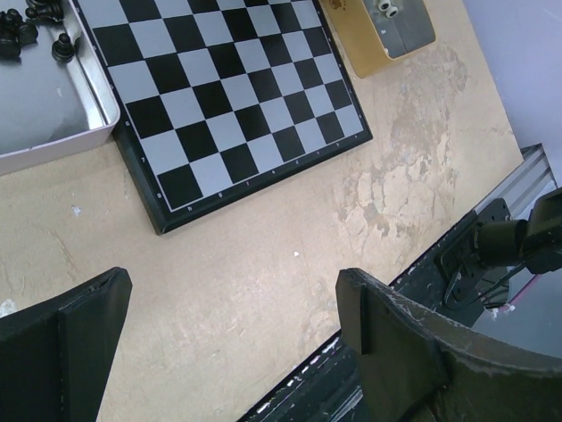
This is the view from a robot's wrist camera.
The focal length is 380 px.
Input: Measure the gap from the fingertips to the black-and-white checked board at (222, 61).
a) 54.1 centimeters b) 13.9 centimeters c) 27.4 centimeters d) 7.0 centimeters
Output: c
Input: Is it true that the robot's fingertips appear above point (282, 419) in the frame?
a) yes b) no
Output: a
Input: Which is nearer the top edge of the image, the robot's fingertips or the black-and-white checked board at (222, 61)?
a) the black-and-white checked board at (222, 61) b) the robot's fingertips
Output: a
